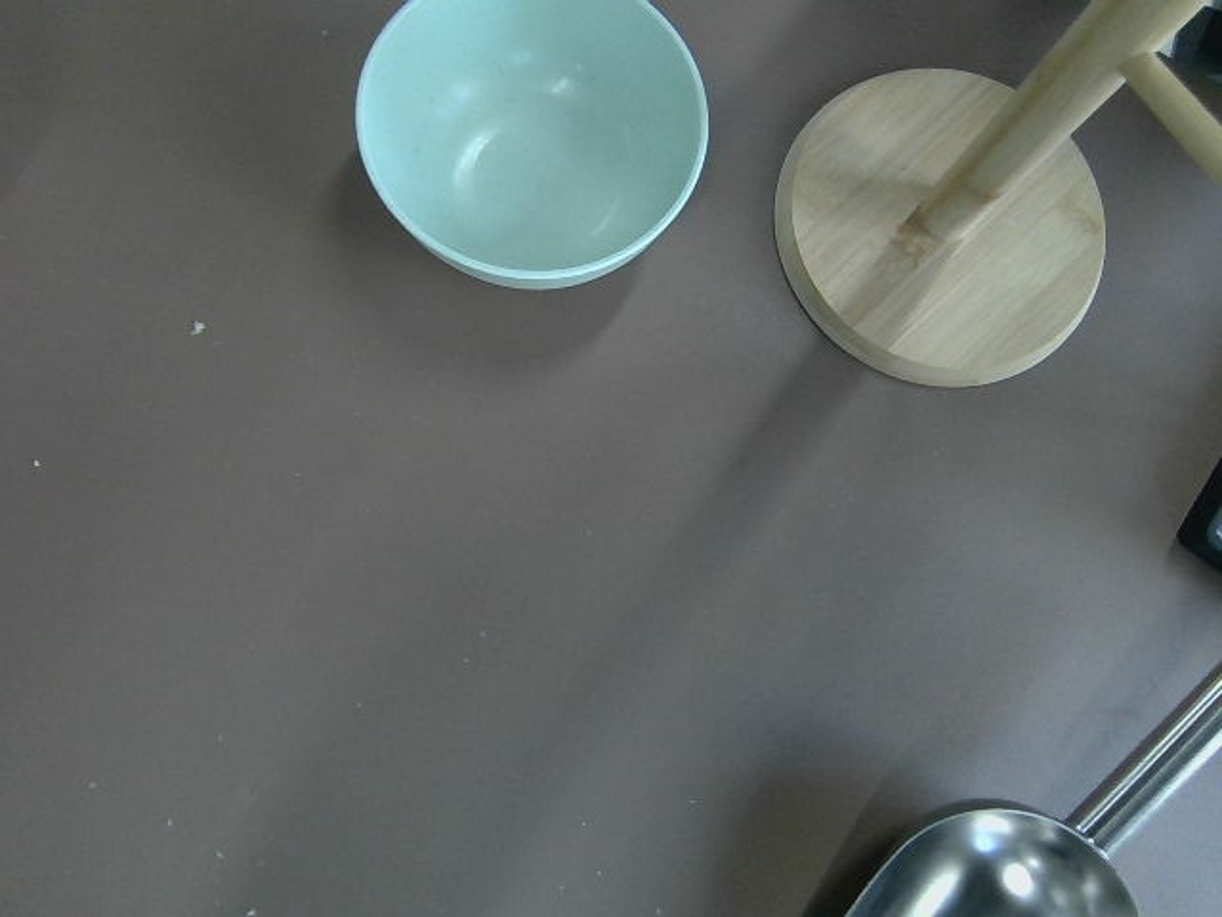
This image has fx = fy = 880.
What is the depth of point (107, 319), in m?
0.366
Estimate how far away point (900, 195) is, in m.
0.392
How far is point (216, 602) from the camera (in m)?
0.347
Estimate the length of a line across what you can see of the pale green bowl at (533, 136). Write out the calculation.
Physical size ≈ 13.1 cm
Opposite edges: (359, 145), (707, 145)
Apparent size = 707 − 359 = 348 px
